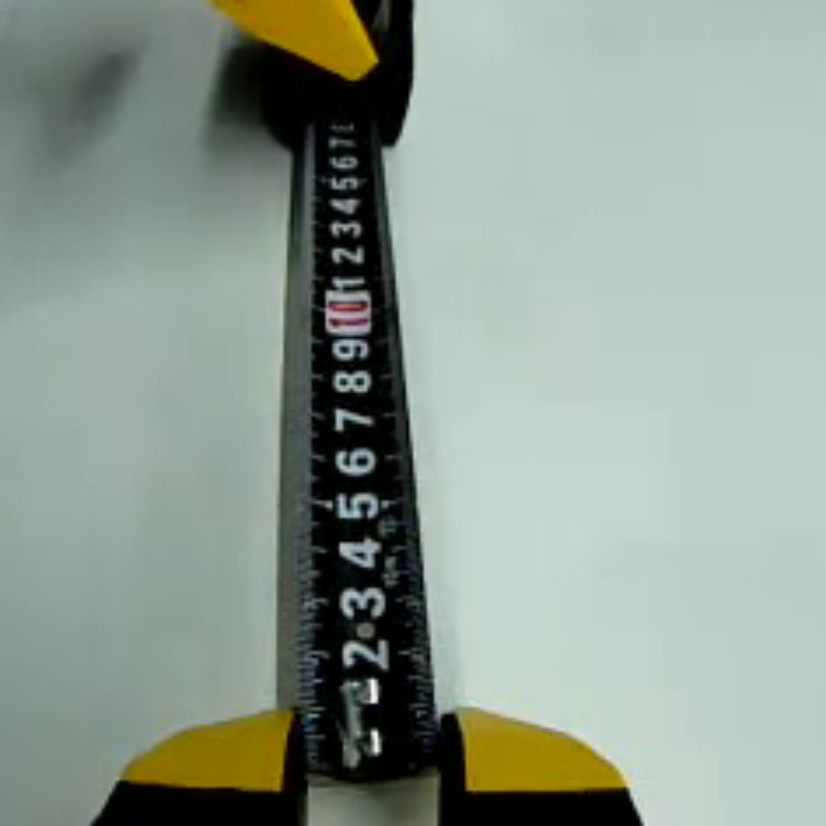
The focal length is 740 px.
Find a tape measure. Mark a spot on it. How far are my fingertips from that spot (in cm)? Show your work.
Where the fingertips would meet: at (399, 687), depth ≈ 12.5 cm
Tape measure: at (362, 691), depth ≈ 11.3 cm
Forward = object depth - fingertip depth = 11.3 - 12.5 = -1.2 cm
Right of the fingertips ≈ -0.6 cm
Down from the fingertips ≈ -0.6 cm
Distance = sqrt(forward^2 + right^2 + down^2) = sqrt((-1.2)^2 + (-0.6)^2 + (-0.6)^2) = 1.5 cm
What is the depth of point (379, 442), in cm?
14.7
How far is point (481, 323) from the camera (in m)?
0.19
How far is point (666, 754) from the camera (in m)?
0.12
